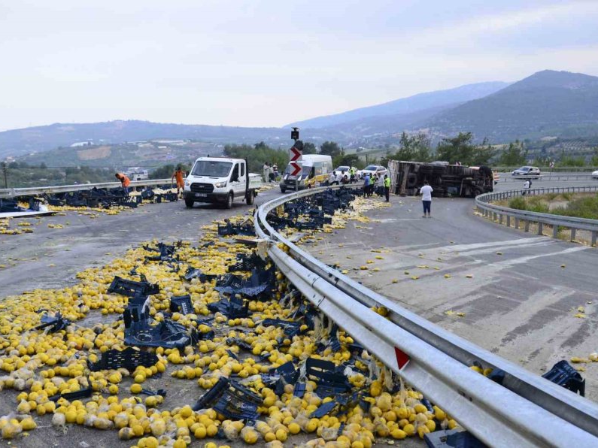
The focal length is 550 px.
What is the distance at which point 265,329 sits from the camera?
6.52m

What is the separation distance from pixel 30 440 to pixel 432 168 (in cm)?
4078

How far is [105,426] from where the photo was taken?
4105 mm

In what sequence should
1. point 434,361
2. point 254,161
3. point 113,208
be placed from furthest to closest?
point 254,161 → point 113,208 → point 434,361

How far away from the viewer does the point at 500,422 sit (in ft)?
8.87

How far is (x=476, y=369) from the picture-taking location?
3.32 metres

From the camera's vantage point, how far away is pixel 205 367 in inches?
212

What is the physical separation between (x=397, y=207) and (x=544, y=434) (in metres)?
29.5

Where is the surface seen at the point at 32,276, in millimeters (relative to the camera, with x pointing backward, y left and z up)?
(-9407, 4539, -904)

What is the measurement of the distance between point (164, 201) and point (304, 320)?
23.6 m

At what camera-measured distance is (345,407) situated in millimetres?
4352

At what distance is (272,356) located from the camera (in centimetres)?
552

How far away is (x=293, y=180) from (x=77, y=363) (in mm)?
35403

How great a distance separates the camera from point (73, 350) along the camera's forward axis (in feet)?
18.4

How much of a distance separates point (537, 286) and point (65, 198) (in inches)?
813

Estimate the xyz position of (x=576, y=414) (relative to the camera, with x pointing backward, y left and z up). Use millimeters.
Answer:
(-2538, -1290, -886)

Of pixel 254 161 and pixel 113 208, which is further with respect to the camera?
pixel 254 161

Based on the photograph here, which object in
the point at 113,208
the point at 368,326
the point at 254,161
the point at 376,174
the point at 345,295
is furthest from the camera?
the point at 254,161

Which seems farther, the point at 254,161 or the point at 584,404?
the point at 254,161

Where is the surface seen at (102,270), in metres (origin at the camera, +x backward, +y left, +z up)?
(-9.83, 3.50, -0.84)

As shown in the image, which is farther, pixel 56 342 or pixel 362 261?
pixel 362 261

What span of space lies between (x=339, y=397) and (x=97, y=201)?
22333 mm

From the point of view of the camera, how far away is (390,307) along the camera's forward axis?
15.1ft
